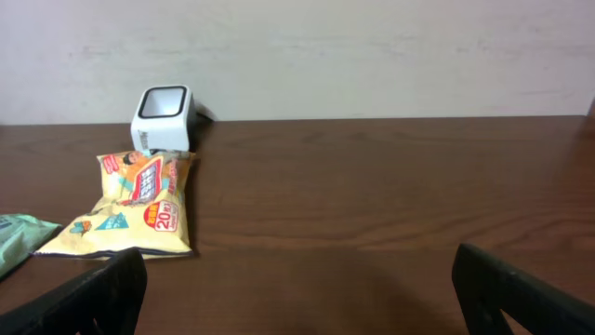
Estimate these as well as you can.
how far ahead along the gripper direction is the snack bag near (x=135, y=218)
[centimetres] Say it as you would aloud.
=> Eighteen centimetres.
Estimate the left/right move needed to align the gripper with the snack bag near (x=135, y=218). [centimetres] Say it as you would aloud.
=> Left sixteen centimetres.
